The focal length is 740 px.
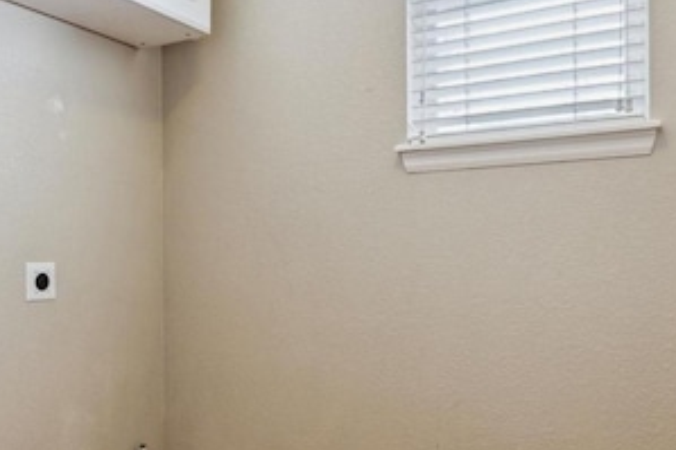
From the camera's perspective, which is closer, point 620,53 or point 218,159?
point 620,53

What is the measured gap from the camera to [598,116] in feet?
6.84

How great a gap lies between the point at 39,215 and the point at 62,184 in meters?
0.14

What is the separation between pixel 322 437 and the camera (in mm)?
2387

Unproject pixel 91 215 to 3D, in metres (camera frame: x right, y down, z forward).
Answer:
(-0.82, -0.03, 2.36)

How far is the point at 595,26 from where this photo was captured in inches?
82.9

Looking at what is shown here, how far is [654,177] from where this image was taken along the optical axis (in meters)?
2.03

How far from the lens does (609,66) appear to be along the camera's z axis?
208 cm

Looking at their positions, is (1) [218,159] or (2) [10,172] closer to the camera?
(2) [10,172]

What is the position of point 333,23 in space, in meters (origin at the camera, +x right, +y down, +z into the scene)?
(-0.03, -0.64, 2.41)

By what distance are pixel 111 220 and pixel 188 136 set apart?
428mm

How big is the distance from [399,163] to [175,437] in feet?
4.20

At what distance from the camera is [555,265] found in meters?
2.12

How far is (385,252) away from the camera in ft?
7.60

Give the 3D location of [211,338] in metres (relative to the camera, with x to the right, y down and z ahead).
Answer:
(-0.45, 0.40, 2.58)

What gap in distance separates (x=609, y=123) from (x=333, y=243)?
83 cm

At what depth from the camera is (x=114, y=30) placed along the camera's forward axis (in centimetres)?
238

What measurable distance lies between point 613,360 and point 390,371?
60cm

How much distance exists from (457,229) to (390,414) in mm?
595

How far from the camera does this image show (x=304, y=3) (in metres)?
2.46
